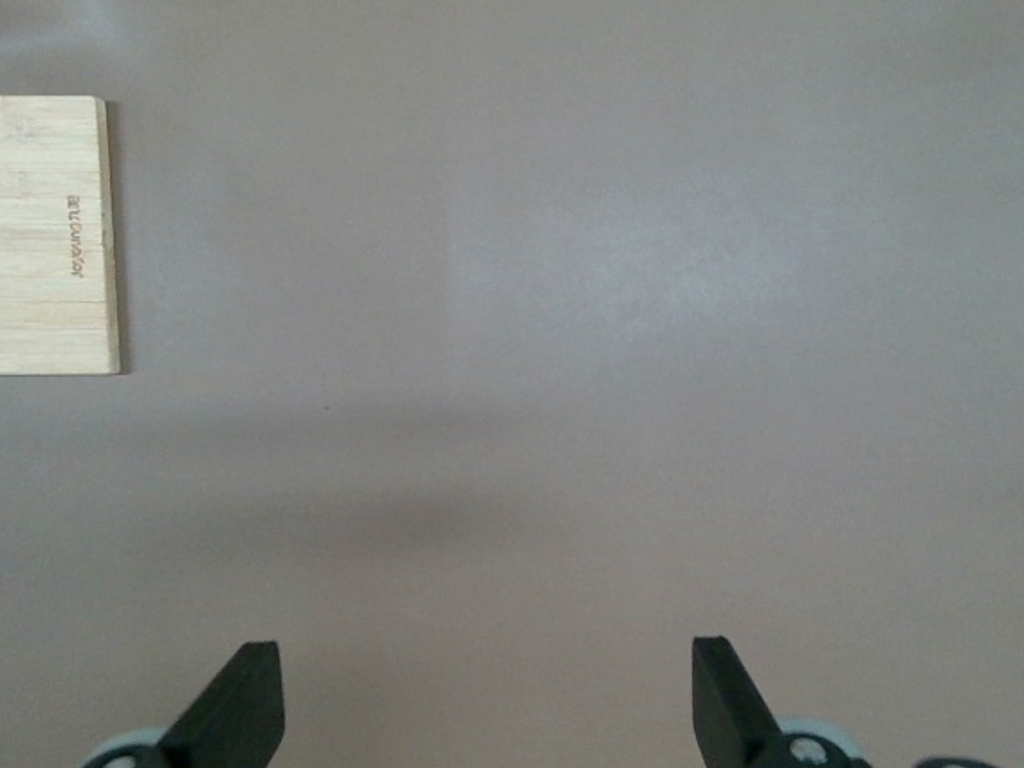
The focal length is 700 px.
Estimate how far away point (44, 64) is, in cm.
59.8
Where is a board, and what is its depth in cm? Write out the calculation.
Position in the image: (36, 309)
Endpoints: (36, 98), (36, 374)
Size in the image = 374 - 98 = 276 px
True size ≈ 23.6 cm
Distance = focal length * true size / size in the image = 700 * 23.6 / 276 = 59.9 cm
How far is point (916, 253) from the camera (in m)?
0.607
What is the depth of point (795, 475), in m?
0.627
